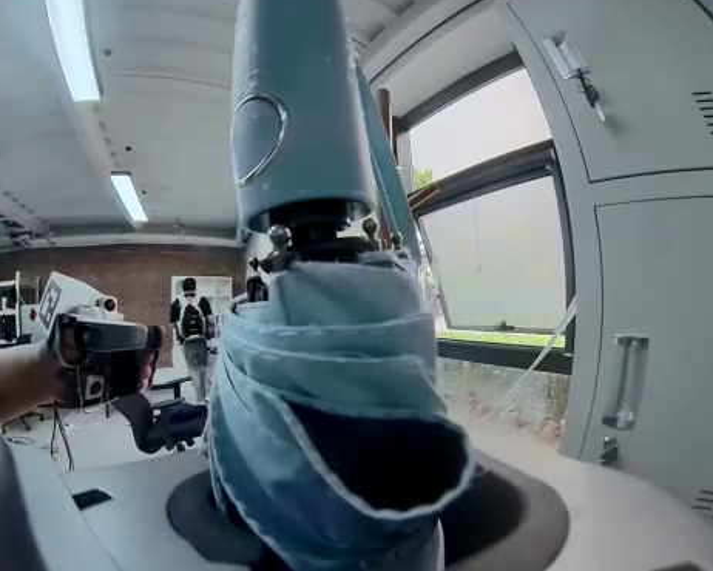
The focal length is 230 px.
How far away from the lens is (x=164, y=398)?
9.635 feet

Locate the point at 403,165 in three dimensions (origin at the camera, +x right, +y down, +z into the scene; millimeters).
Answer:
(328, -853, 1571)

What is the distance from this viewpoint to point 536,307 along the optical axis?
3.575 feet

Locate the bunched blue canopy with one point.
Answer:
[329, 429]

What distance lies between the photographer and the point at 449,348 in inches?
45.96

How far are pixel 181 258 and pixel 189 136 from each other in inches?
101.68

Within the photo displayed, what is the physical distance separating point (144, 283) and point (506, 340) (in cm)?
510.7

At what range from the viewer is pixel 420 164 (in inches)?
61.39

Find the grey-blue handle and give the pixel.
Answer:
(304, 90)

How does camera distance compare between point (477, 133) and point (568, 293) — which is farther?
point (477, 133)

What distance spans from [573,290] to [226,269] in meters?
4.824

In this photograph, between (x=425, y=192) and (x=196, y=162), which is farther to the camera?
(x=196, y=162)

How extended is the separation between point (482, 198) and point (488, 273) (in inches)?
17.13

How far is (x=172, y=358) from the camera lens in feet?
10.091

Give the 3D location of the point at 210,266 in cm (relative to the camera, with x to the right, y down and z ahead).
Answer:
(-274.1, -41.8, 401.3)

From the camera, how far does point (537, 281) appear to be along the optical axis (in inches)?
41.47

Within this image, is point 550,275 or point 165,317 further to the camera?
point 165,317

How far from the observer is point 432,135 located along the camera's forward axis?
1.466 metres

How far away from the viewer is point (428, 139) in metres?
1.501
